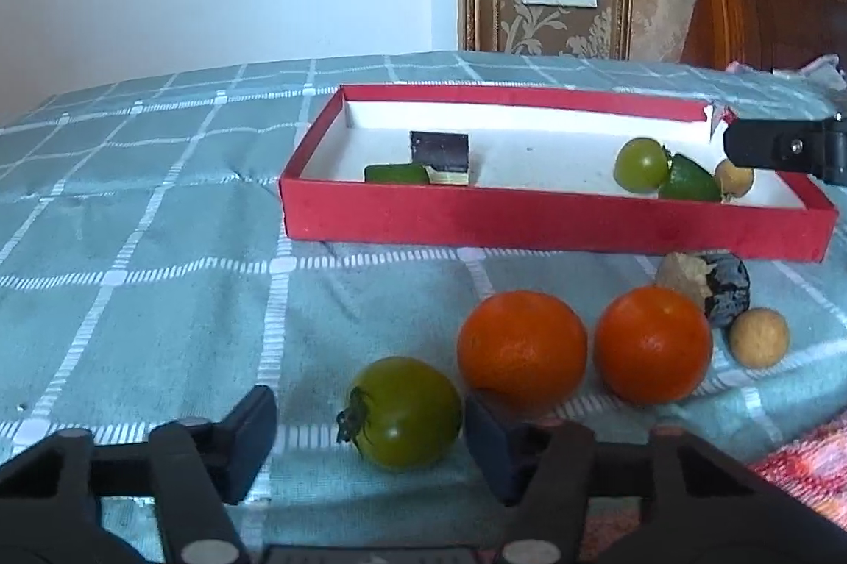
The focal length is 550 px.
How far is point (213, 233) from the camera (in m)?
0.280
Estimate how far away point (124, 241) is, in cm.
28.0
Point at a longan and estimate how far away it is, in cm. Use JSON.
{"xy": [759, 337], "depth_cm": 17.1}
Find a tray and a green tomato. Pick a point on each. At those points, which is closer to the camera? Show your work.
Tray: pixel (534, 226), depth ≈ 24.9 cm
Green tomato: pixel (405, 413), depth ≈ 14.4 cm
Comparison: 14.4 < 24.9
Closer: green tomato
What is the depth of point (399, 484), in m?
0.152
